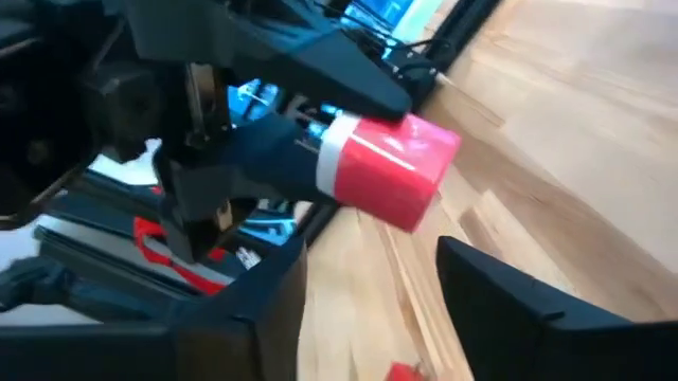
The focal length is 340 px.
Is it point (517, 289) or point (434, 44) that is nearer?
point (517, 289)

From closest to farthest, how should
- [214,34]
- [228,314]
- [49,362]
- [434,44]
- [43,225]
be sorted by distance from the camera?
[49,362]
[228,314]
[214,34]
[434,44]
[43,225]

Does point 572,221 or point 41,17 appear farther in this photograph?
point 572,221

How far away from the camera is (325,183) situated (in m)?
0.11

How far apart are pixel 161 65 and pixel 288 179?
0.196 ft

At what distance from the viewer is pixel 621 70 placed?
10.26 inches

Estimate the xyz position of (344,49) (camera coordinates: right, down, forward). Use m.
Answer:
(0.000, -0.045, 0.109)

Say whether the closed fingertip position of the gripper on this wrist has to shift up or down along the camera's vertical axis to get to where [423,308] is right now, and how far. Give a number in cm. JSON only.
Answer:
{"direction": "down", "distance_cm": 9.6}

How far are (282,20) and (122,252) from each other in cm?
265.7

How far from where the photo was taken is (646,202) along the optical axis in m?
0.21

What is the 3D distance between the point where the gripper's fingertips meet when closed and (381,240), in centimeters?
34.0

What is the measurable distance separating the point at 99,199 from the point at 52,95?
19.48 inches

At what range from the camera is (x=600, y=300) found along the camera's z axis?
0.21 m

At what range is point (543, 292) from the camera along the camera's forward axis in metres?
0.07

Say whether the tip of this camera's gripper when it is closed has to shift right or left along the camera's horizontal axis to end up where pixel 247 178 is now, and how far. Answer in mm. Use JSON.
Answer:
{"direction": "left", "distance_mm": 48}

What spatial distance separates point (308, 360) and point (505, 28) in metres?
0.50

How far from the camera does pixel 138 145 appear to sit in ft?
0.42

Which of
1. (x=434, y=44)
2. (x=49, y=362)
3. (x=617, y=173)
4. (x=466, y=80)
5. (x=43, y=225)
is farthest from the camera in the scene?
(x=43, y=225)

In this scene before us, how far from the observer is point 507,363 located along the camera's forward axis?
68mm

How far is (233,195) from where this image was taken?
0.14 meters

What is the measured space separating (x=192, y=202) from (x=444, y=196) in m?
0.29

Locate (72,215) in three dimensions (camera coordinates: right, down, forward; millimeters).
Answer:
(-1731, 161, 2143)

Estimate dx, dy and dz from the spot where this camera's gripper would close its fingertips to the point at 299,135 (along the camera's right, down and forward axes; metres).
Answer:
(-0.031, -0.042, 0.043)

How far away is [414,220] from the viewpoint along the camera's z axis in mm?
98

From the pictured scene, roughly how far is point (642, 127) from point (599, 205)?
60 mm

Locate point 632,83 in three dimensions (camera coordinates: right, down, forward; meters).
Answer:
(0.211, -0.079, 0.248)
